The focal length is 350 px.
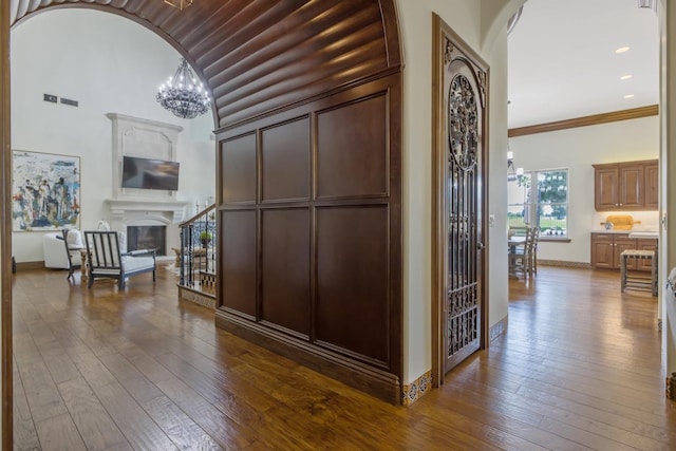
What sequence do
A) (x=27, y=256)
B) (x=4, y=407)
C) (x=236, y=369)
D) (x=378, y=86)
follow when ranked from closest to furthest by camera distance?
1. (x=4, y=407)
2. (x=378, y=86)
3. (x=236, y=369)
4. (x=27, y=256)

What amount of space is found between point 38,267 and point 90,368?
22.4 ft

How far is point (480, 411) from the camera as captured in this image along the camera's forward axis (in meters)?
2.08

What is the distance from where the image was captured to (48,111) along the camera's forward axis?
772cm

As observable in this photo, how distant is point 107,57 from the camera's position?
8625mm

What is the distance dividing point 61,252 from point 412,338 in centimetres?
806

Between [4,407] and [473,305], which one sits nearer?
[4,407]

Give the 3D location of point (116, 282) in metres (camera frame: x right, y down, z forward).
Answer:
(-3.95, 1.02, 6.21)

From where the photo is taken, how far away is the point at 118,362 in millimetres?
2773

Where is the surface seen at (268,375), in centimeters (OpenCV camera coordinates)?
(-51, 110, 257)

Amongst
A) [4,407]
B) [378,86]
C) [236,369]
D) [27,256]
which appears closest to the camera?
[4,407]

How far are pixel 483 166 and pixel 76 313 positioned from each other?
483cm

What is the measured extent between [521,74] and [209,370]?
6.35 metres

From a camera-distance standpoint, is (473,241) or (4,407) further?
(473,241)

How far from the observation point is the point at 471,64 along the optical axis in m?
2.87

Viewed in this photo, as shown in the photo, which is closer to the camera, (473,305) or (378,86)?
(378,86)

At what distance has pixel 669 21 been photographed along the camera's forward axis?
7.28 feet

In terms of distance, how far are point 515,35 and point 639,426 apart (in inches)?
180

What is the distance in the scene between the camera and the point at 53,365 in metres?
2.70

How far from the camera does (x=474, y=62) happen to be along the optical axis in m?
2.90

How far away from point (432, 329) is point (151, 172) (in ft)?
30.0

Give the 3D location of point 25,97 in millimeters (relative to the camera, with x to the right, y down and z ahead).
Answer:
(-6641, -2719, 7414)

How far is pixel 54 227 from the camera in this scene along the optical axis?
7895mm
